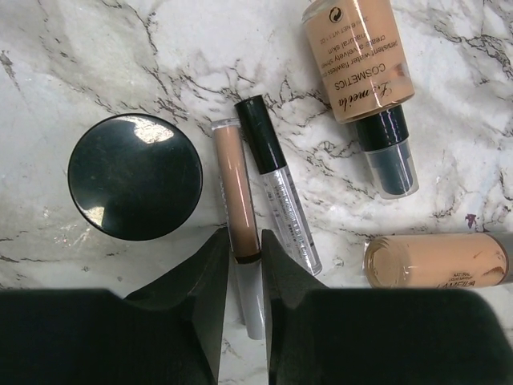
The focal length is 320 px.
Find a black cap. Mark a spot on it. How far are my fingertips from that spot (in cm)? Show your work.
Where the fingertips would meet: at (244, 236), depth: about 14.9 cm
Black cap: at (252, 110), depth: about 13.8 cm
Forward = object depth - fingertip depth = 13.8 - 14.9 = -1.1 cm
Right of the fingertips: about 0.4 cm
Down from the fingertips: about -5.7 cm
Total distance = sqrt(forward^2 + right^2 + down^2) = sqrt((-1.1)^2 + 0.4^2 + (-5.7)^2) = 5.8 cm
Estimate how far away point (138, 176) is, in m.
0.109
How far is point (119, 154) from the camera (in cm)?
10.6
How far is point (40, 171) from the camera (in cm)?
12.8
